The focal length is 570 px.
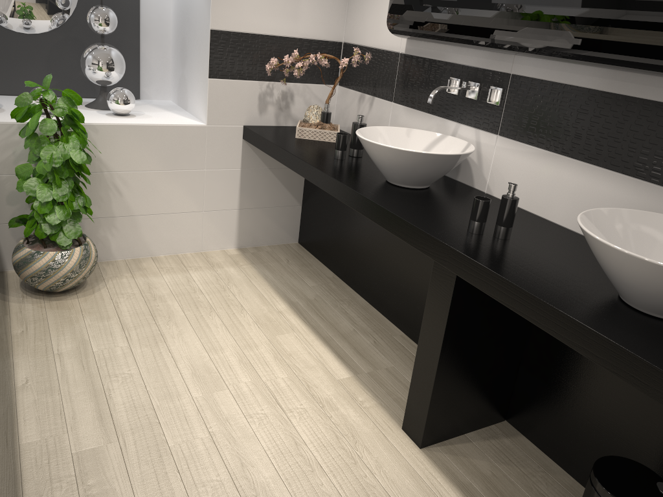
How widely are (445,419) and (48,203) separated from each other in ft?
7.06

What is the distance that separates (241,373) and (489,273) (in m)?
1.29

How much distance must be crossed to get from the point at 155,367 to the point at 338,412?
0.85 meters

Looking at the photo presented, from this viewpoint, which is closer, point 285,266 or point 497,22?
point 497,22

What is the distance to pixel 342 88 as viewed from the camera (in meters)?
3.81

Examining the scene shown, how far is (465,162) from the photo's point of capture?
2.85 meters

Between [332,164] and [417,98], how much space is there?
64 cm

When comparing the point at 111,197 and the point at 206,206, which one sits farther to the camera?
the point at 206,206

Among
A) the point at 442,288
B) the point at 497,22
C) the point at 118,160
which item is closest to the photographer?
the point at 442,288

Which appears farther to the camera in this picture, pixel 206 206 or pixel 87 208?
pixel 206 206

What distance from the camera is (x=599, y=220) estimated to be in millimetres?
1863

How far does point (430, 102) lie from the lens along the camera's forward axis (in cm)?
265

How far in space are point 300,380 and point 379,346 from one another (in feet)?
1.73

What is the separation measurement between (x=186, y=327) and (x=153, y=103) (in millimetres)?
1833

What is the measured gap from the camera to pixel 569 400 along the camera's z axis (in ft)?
7.21

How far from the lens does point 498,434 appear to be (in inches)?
94.6

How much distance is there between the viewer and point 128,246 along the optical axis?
355 centimetres

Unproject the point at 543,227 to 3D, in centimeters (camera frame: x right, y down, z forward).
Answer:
(87, -1, 234)

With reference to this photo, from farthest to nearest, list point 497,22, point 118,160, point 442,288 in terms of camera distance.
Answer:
1. point 118,160
2. point 497,22
3. point 442,288

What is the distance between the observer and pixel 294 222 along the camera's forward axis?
4.07 m

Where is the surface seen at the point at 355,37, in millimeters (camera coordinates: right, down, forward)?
(150, -1214, 3631)

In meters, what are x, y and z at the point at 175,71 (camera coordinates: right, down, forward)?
(-1.09, -1.11, 4.01)

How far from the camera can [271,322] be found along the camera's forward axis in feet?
10.0
